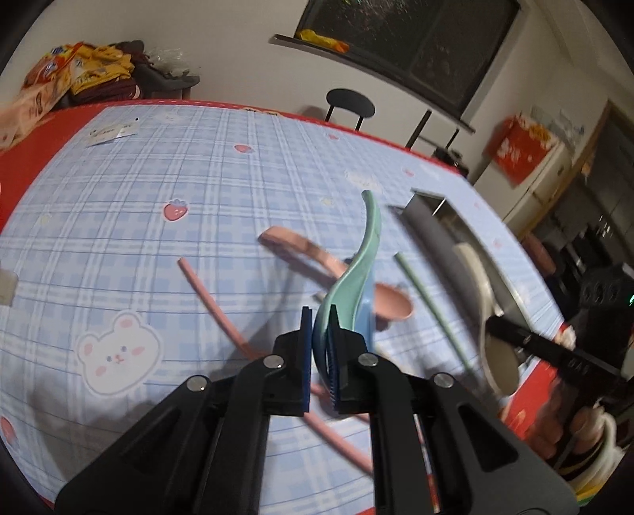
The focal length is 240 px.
how far behind the surface at [278, 434], depth-wise, is the surface at [276, 84]? Give it in inches. Answer: Around 34.2 inches, I think.
Is the surface at [159, 230] or the surface at [454, 128] the nearer one? Answer: Pretty sure it's the surface at [159, 230].
What depth does the camera see the surface at [320, 287] at? Give it in inches. Answer: Close to 8.1 inches.
Say the depth of the surface at [476, 384]. Give it in inches. Answer: Close to 7.4 inches.
If I'm looking through this camera, how far away is the surface at [267, 175]? Give it in inches. Answer: Close to 11.4 inches.
Please estimate how far the surface at [476, 384] lies from the surface at [278, 434]. Give it in inches. Answer: That's roughly 8.1 inches.
